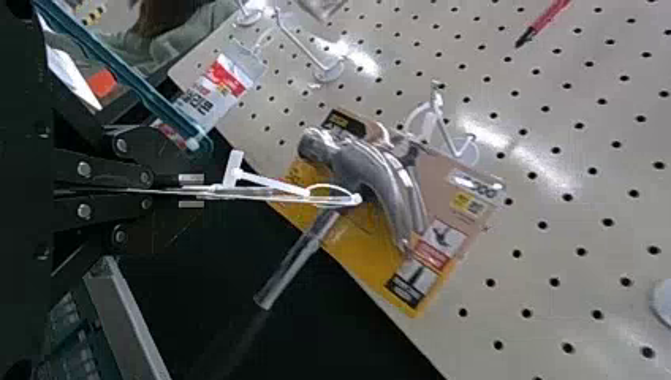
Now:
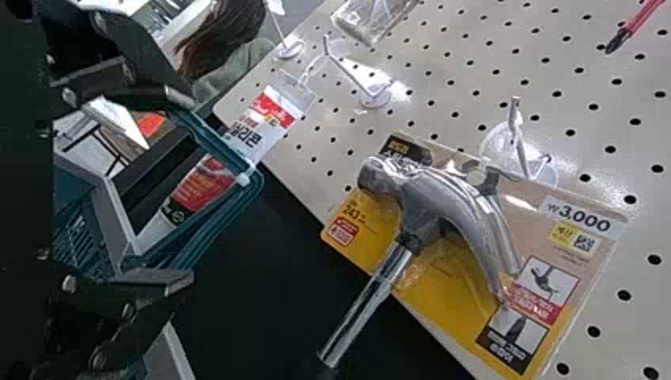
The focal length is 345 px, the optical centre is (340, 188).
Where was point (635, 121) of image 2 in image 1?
[545, 108]
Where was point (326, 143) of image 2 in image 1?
[280, 113]
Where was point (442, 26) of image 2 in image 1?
[395, 6]
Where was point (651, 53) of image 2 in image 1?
[566, 48]
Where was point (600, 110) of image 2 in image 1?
[519, 96]
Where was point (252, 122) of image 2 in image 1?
[204, 90]
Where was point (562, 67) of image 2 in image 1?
[494, 55]
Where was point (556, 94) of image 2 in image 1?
[486, 79]
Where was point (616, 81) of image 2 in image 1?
[535, 71]
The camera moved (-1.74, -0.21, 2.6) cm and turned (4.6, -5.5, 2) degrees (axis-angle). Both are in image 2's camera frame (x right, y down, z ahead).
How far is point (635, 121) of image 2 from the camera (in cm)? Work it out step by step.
Same point in image 1: (545, 108)
Lens distortion: small
With the camera's turn undone = (545, 108) rotated by (-4.6, 5.5, -2) degrees = (586, 125)
Shift in x = 586 − 635 = -49 px
Pixels from centre = 586 − 340 = 246 px
Depth = (focal length × move right − pixels from centre × move ahead) ÷ shift = (345 × (-1.74) − 246 × 2.6) ÷ (-49) = (-600.3 − 639.6) ÷ (-49) = -1239.9 ÷ (-49) = 25.3 cm
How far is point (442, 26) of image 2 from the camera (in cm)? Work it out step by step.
Same point in image 1: (395, 6)
Lens distortion: small
With the camera's turn undone = (395, 6) rotated by (-4.6, 5.5, -2) degrees = (421, 35)
Shift in x = 421 − 442 = -21 px
Pixels from centre = 421 − 340 = 81 px
Depth = (focal length × move right − pixels from centre × move ahead) ÷ shift = (345 × (-1.74) − 81 × 2.6) ÷ (-21) = (-600.3 − 210.6) ÷ (-21) = -810.9 ÷ (-21) = 38.6 cm
